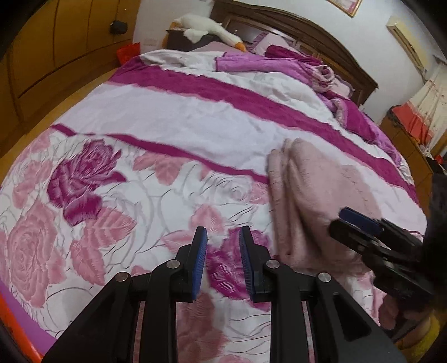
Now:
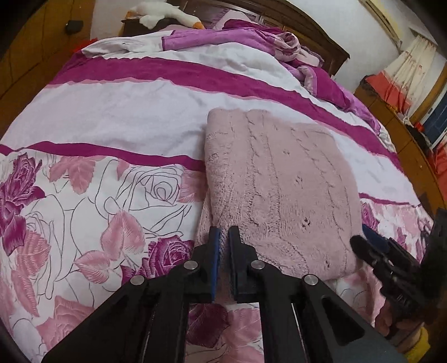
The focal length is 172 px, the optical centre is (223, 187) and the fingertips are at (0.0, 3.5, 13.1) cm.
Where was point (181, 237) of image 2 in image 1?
[251, 227]
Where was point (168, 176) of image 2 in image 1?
[241, 183]
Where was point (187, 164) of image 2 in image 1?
[253, 176]
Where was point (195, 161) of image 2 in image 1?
[259, 175]
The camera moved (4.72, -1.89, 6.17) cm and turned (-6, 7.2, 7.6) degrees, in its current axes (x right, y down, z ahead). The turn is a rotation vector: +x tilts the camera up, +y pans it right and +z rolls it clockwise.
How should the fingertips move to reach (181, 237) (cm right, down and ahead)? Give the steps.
Same point in image 1: (251, 227)
Lens distortion: small
Corrected for the turn = (251, 227) rotated by (6, -7.2, -7.6) degrees = (233, 206)
Disparity in x = 233 − 181 = 52 px
Pixels from centre = 233 − 223 = 10 px
Depth = (focal length × move right − pixels from centre × move ahead) / disparity = (172 × 4.72 − 10 × 6.17) / 52 = (811.84 − 61.7) / 52 = 750.14 / 52 = 14.4 cm
Right of the camera ≈ -3.7 cm
Down from the camera ≈ 4.4 cm
Offset = (right, down, depth) − fingertips = (-3.7, 4.4, 14.4) − (0.0, 3.5, 13.1) = (-3.7, 0.9, 1.3) cm
Between the fingers? maybe
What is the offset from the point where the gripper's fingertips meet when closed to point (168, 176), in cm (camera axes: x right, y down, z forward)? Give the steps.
Same point in image 1: (241, 183)
Lens distortion: small
Corrected for the turn = (241, 183) rotated by (6, -7.2, -7.6) degrees = (218, 164)
Disparity in x = 218 − 168 = 50 px
Pixels from centre = 218 − 223 = -5 px
Depth = (focal length × move right − pixels from centre × move ahead) / disparity = (172 × 4.72 − (-5) × 6.17) / 50 = (811.84 − (-30.85)) / 50 = 842.69 / 50 = 16.9 cm
Right of the camera ≈ -5.6 cm
Down from the camera ≈ -1.1 cm
Offset = (right, down, depth) − fingertips = (-5.6, -1.1, 16.9) − (0.0, 3.5, 13.1) = (-5.6, -4.6, 3.8) cm
Between the fingers? no
